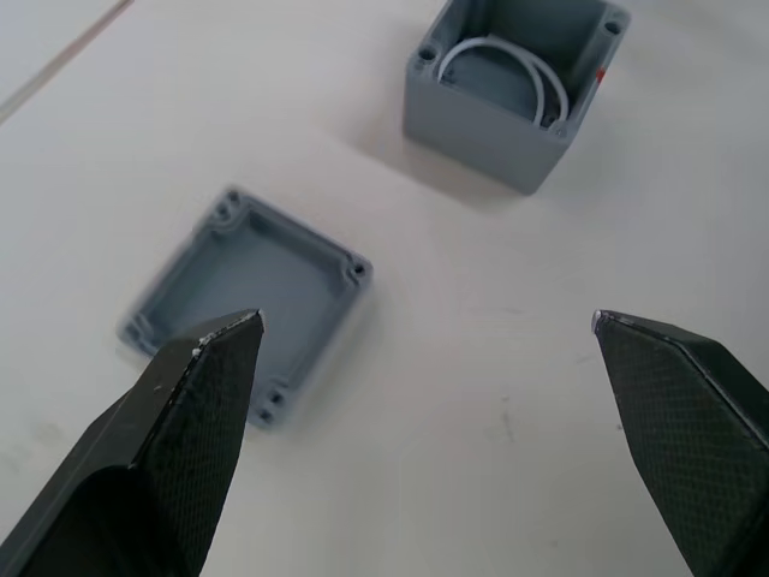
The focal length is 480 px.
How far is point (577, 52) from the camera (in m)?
0.218
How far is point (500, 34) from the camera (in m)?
0.229
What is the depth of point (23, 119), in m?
0.225
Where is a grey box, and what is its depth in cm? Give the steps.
Location: (474, 114)
Edge pixels: (429, 30), (587, 108)
Apparent size = sqrt((587 - 429)^2 + (108 - 30)^2) = 176 px
Physical size ≈ 7.2 cm
Depth = focal length * physical size / apparent size = 480 * 7.2 / 176 = 19.6 cm
